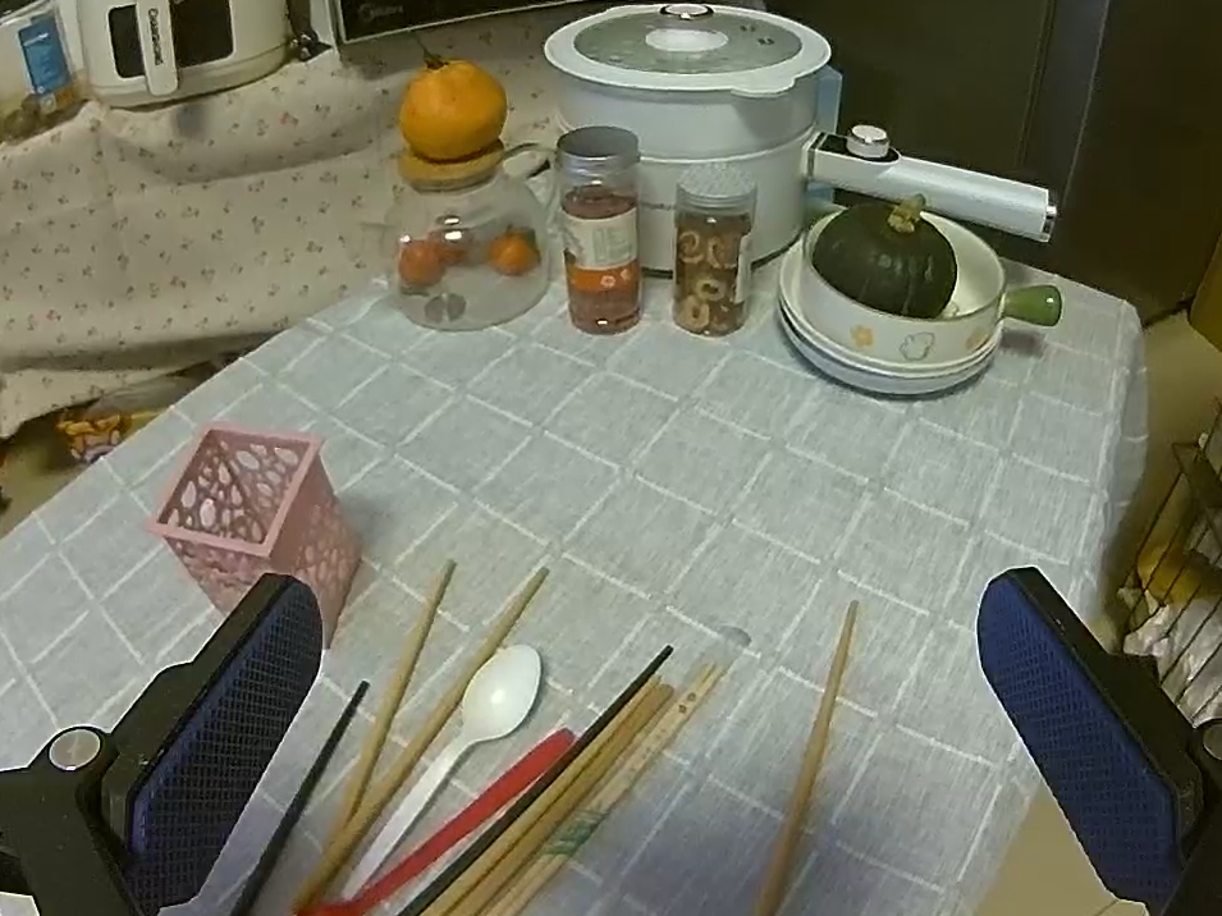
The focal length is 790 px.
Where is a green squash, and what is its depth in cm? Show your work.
Position in the image: (887, 257)
Edges: (810, 257), (955, 257)
Size in pixels = 955 − 810 = 145 px
Real size ≈ 10.1 cm
Depth = focal length × real size ÷ size in pixels = 790 × 10.1 ÷ 145 = 55.0 cm
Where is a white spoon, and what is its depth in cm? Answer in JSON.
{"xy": [503, 691], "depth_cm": 35.9}
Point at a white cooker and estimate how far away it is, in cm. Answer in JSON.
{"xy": [709, 85], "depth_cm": 53.6}
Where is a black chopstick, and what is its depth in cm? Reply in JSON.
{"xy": [268, 859], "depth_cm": 28.7}
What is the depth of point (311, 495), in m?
0.37
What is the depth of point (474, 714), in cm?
35.3
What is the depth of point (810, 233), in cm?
56.7
